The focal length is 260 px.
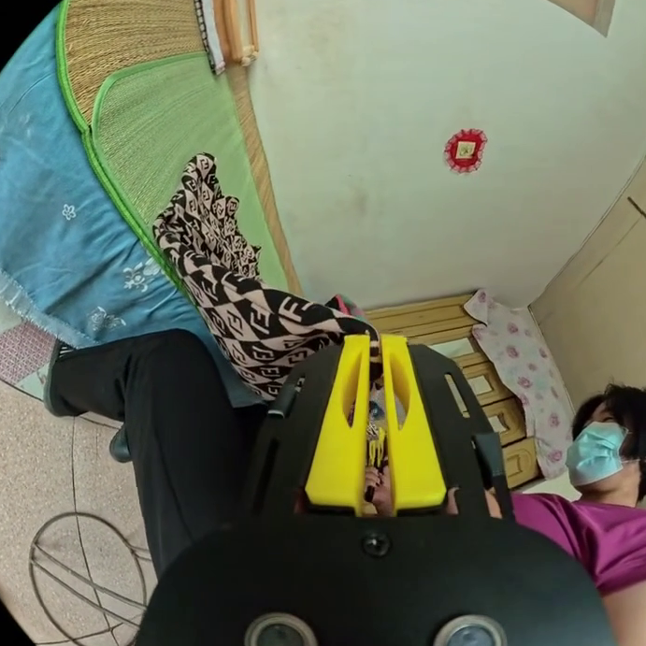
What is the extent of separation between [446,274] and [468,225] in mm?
621

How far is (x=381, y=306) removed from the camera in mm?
2691

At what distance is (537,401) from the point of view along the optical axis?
1774 mm

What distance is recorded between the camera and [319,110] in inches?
43.53

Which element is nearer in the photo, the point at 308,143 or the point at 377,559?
the point at 377,559

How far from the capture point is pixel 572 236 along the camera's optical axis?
72.75 inches

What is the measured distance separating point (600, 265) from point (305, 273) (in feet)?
10.29

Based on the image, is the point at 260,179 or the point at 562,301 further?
the point at 562,301

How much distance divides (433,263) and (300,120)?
64.11 inches

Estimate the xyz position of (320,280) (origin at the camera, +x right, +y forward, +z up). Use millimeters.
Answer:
(-29, 2254, 361)

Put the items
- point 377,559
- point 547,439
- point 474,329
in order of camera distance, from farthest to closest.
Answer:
1. point 474,329
2. point 547,439
3. point 377,559

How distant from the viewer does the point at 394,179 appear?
1.48 metres

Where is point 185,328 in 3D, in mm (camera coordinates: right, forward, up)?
(-283, 507, -7)

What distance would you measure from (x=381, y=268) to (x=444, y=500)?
226.9 cm

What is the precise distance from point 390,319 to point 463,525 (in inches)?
103.06

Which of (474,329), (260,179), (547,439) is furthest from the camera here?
(474,329)

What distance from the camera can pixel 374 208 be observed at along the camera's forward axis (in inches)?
65.99

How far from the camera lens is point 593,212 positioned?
1.55 meters

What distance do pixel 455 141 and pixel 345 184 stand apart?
730 millimetres

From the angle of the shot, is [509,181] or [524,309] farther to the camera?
[524,309]

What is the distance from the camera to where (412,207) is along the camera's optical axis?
1.67m

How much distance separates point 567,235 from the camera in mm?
1843

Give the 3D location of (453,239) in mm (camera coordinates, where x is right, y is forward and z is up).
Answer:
(1065, 1952, 721)
